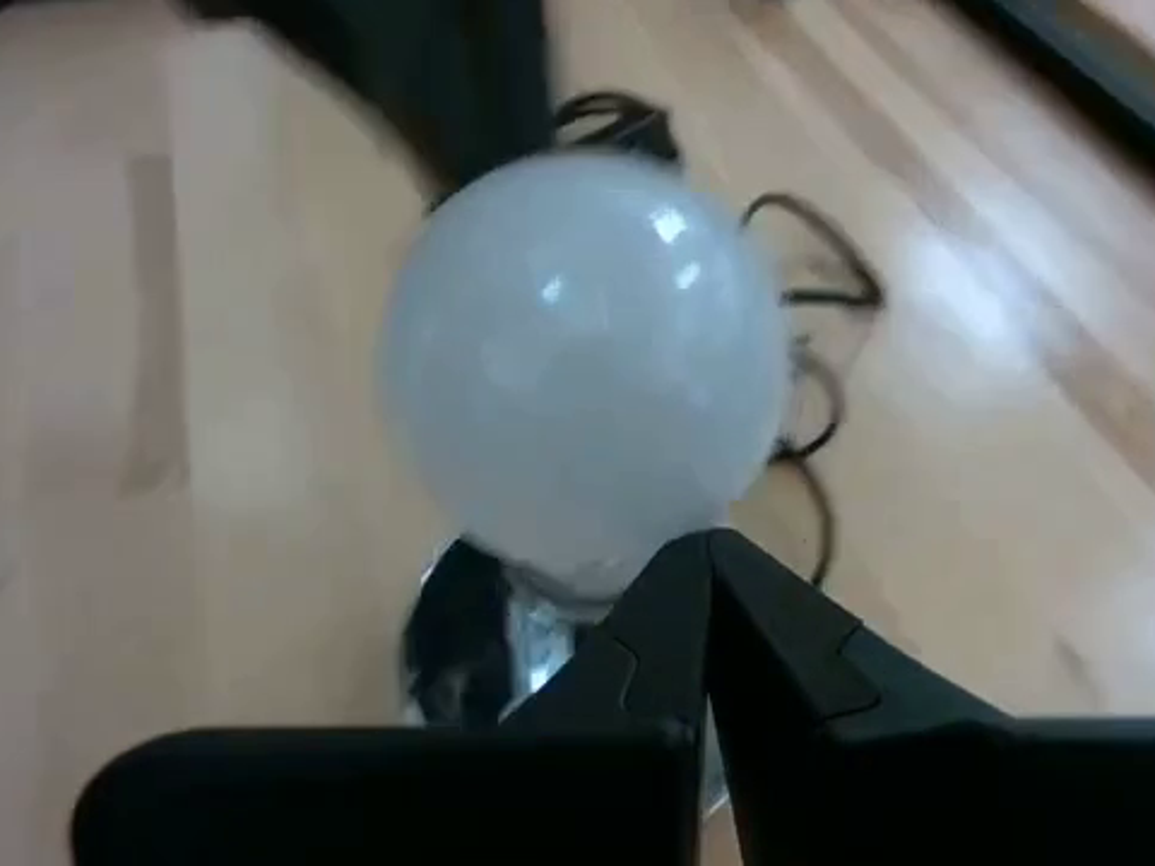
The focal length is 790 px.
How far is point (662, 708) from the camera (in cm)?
6.0
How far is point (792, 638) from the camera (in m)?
0.07
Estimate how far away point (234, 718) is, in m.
0.20
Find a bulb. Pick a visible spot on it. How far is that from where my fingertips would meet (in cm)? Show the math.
Where the fingertips would meet: at (717, 560), depth ≈ 10.9 cm
Bulb: at (581, 386), depth ≈ 10.4 cm
Forward = object depth - fingertip depth = 10.4 - 10.9 = -0.5 cm
Right of the fingertips ≈ -1.8 cm
Down from the fingertips ≈ -2.4 cm
Total distance = sqrt(forward^2 + right^2 + down^2) = sqrt((-0.5)^2 + (-1.8)^2 + (-2.4)^2) = 3.0 cm
